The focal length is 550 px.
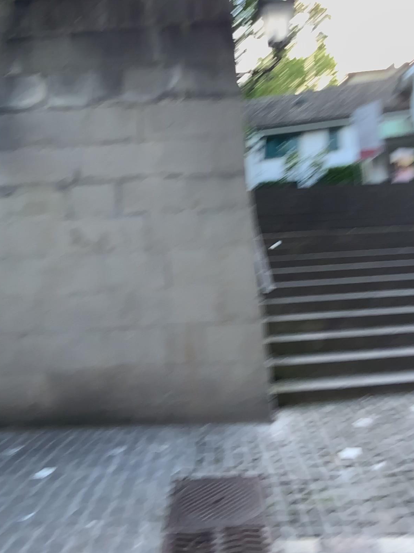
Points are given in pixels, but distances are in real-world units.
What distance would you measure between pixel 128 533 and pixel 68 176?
2.61 m

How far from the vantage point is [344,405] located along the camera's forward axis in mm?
4461

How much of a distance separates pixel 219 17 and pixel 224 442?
3.15 m

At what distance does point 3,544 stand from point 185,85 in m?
3.24

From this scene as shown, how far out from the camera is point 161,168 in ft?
13.8

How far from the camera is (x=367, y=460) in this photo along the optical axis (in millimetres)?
3426

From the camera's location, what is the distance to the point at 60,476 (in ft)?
11.1

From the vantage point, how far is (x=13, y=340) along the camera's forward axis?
4.23m

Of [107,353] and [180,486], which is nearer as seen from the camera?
[180,486]

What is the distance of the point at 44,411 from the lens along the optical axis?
4.23 m

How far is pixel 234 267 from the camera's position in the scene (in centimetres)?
420

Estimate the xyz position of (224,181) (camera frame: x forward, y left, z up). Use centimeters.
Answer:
(420, -13, 72)

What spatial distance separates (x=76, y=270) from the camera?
4227 millimetres

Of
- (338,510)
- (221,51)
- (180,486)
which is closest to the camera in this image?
(338,510)

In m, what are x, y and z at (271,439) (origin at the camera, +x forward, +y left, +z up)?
(3.83, -0.44, -1.11)

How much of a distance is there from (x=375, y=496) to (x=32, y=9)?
4147mm

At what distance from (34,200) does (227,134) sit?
5.15 feet

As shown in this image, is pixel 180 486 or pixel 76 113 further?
pixel 76 113

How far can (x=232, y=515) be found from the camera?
9.34 feet

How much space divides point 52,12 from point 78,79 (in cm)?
58

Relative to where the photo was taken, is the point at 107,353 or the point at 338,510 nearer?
the point at 338,510

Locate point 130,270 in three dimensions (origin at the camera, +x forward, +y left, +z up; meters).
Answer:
(4.22, 0.58, 0.05)

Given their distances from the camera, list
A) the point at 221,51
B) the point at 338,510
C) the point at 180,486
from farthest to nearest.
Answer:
the point at 221,51 > the point at 180,486 > the point at 338,510
